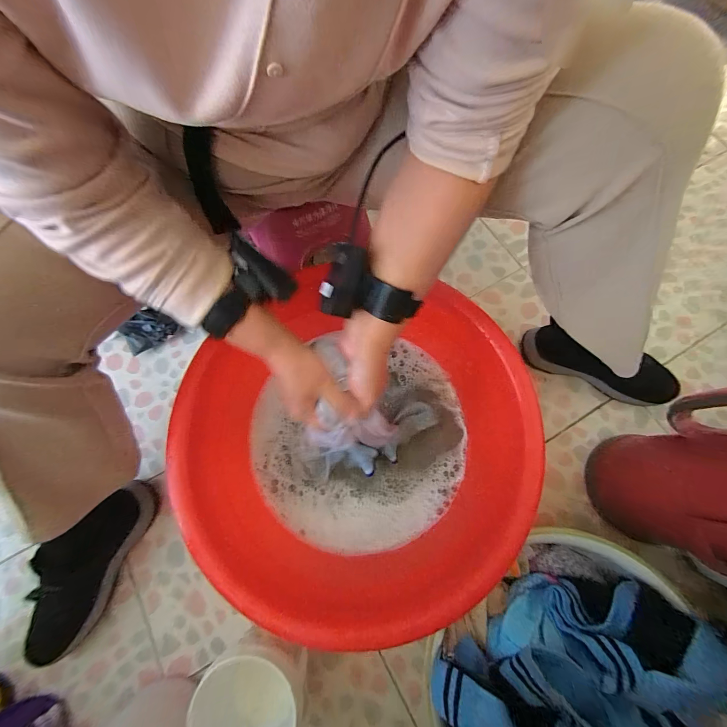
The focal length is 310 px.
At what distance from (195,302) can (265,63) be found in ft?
0.622

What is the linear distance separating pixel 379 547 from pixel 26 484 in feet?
1.366

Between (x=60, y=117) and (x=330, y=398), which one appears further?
(x=330, y=398)

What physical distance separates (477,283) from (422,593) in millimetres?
537

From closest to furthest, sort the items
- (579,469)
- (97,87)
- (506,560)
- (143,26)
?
(143,26) < (97,87) < (506,560) < (579,469)

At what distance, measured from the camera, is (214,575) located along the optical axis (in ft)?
1.161

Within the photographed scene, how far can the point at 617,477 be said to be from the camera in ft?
1.507

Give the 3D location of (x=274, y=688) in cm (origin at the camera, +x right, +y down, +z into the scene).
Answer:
(-11.8, 43.0, 41.3)

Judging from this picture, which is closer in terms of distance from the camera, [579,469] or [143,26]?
[143,26]

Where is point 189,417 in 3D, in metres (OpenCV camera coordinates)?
(-0.229, 0.072, 0.412)

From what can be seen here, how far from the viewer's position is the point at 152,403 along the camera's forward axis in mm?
558

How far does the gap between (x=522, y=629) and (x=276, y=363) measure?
400mm

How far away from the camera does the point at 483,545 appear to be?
1.214 feet

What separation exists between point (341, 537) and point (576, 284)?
45.5 centimetres

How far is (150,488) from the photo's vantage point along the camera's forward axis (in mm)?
501

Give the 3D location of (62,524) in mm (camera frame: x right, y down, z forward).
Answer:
(-352, 189, 366)

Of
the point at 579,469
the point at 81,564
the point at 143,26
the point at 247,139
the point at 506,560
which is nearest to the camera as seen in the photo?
the point at 143,26

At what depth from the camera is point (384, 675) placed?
0.439 m

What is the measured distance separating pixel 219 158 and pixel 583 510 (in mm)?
667

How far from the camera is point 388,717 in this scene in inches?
16.71

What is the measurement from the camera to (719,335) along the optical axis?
21.74 inches

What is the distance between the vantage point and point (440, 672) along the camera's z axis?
33.9 cm

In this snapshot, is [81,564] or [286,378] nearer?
[286,378]
